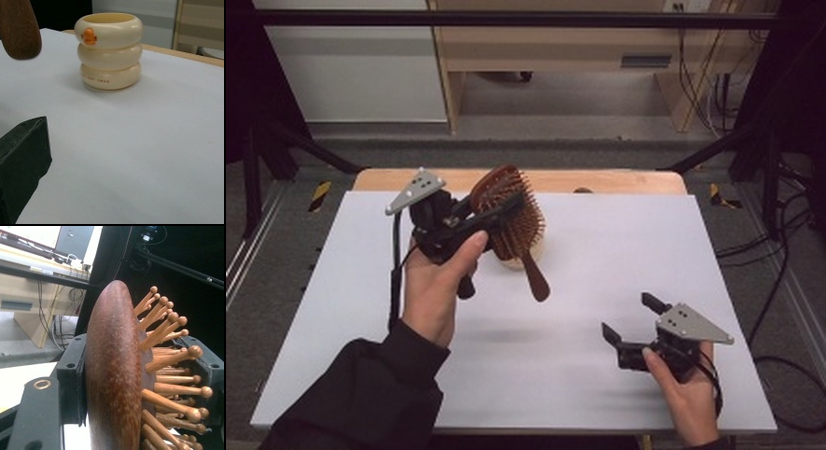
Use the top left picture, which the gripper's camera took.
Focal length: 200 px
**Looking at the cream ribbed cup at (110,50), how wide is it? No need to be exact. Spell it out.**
Ten centimetres.

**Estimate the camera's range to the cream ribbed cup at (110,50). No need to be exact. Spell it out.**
Twenty-nine centimetres.

